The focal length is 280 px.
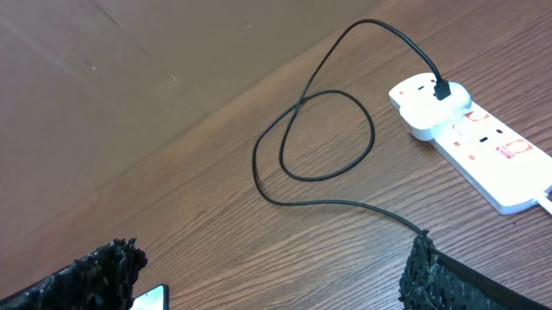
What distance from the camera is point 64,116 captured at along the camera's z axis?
58.9 cm

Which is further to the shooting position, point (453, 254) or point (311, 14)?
point (311, 14)

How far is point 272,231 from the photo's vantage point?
0.396 meters

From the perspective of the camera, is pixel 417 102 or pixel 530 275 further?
pixel 417 102

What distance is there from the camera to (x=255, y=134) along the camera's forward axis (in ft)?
1.742

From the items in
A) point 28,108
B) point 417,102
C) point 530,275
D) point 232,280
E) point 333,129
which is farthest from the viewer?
point 28,108

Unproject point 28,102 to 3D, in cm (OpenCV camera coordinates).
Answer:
(-49.0, -10.2, 55.3)

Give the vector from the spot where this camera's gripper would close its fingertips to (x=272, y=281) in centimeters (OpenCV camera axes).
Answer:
(-0.2, 12.9, 26.2)

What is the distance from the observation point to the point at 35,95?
0.547m

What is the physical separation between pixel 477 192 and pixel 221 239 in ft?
1.124

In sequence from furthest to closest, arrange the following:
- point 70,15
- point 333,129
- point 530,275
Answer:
point 70,15 → point 333,129 → point 530,275

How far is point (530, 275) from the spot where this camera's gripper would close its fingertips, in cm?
27.7

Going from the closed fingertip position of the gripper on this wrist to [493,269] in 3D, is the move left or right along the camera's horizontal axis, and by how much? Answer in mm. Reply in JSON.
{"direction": "right", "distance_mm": 203}

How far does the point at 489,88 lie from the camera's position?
0.351 metres

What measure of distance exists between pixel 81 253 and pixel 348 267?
0.598 m

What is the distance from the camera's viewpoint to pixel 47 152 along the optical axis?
2.096ft

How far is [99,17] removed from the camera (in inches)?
19.01

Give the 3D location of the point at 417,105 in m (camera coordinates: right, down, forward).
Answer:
(0.169, -0.057, 0.326)

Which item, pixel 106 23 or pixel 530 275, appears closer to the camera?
pixel 530 275

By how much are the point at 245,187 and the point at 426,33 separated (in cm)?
39.1

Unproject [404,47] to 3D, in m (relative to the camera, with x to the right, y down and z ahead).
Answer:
(0.217, -0.175, 0.460)

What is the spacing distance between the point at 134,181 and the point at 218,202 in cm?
30.4

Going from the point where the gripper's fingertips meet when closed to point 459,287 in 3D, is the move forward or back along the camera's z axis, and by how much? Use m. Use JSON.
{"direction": "back", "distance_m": 0.026}

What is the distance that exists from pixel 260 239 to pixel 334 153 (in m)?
0.165

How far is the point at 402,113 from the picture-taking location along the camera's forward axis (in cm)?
33.8

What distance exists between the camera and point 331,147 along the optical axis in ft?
1.396

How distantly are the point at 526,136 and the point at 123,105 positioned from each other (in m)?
0.676
